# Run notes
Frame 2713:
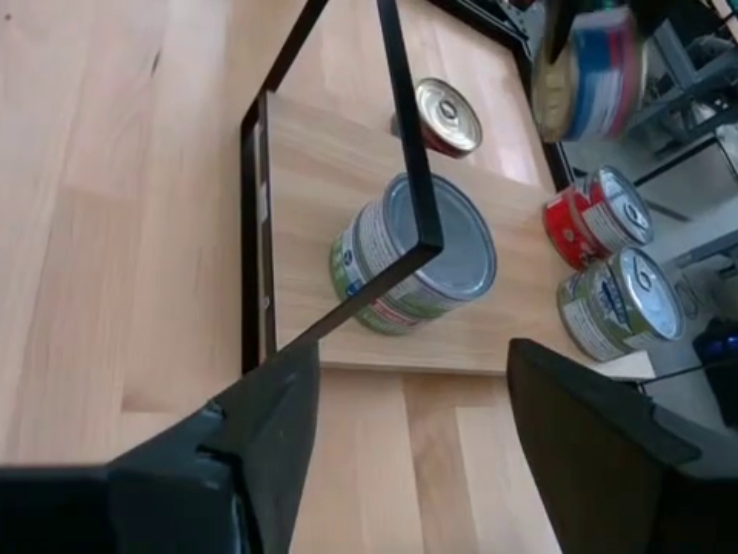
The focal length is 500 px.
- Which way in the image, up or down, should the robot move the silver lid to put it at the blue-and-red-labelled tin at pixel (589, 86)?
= up
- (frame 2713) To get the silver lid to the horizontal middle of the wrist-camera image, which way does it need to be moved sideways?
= left
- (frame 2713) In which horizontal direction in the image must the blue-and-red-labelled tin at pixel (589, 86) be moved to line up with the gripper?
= left
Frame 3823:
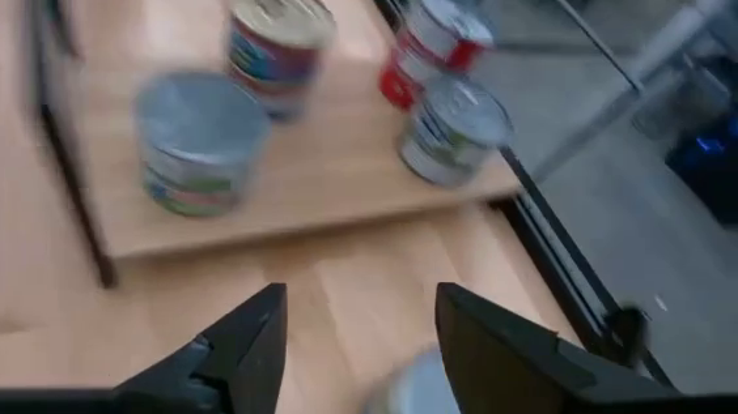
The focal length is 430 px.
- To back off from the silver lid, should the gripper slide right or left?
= right
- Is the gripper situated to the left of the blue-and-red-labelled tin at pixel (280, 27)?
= Nope.
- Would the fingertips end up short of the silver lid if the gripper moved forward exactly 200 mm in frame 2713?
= Yep.
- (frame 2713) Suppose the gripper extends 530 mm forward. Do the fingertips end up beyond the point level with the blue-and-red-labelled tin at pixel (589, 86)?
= Yep.
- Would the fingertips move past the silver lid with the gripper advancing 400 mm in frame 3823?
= Yep.
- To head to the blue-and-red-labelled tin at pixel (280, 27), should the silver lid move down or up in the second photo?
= up
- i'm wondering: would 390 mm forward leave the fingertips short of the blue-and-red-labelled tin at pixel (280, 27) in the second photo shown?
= Nope.
